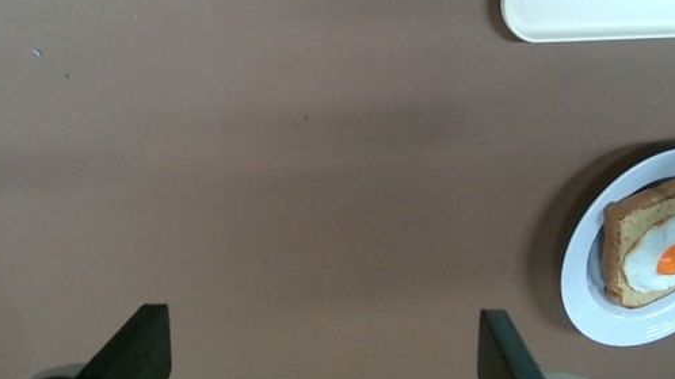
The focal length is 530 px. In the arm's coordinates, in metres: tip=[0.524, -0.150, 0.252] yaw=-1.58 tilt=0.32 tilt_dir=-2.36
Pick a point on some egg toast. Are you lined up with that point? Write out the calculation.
Egg toast: pixel (635, 218)
Where the gripper would land: (265, 120)
Error right in the picture ≈ 0.314 m
Error up in the picture ≈ -0.105 m
Picture right, in the arm's axes = (cos(yaw), sin(yaw)) = (cos(-1.58), sin(-1.58)) = (-0.009, -1.000)
Picture up, in the arm's axes = (-sin(yaw), cos(yaw)) = (1.000, -0.009)
Move = error right × picture right + error up × picture up = 0.314 × (-0.009, -1.000) + (-0.105) × (1.000, -0.009) = (-0.108, -0.313) m
Goal = tip + move = (0.524, -0.150) + (-0.108, -0.313) = (0.416, -0.463) m
Length of the move = √((-0.108)² + (-0.313)²) = 0.331 m
Lined up (within 0.02 m)? 0.331 ≥ 0.02, so no
